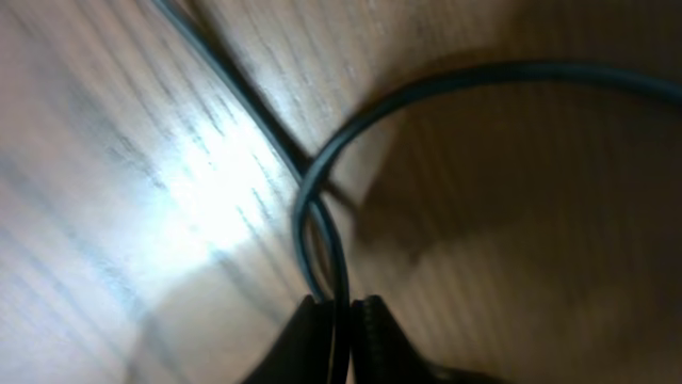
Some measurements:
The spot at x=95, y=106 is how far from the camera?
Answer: 0.102 meters.
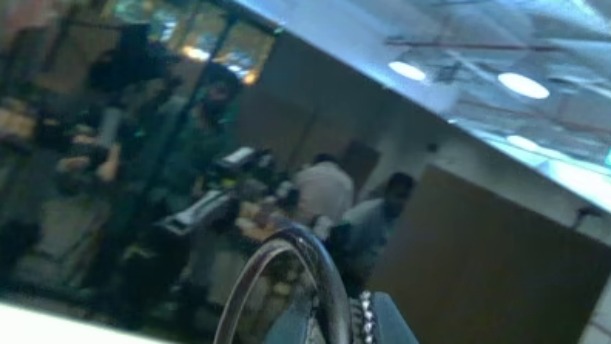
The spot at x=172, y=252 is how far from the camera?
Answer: 1.593 meters.
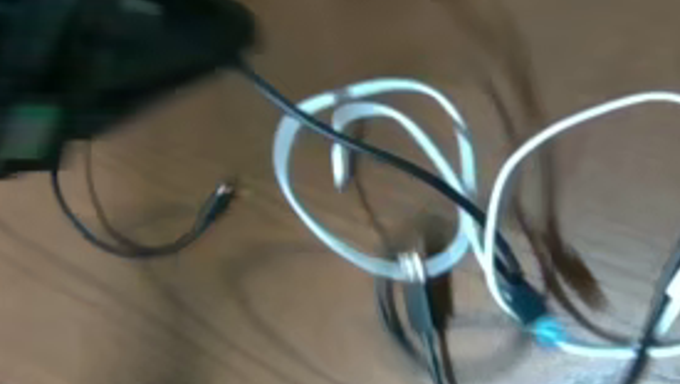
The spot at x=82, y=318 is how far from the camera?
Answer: 0.547 meters.
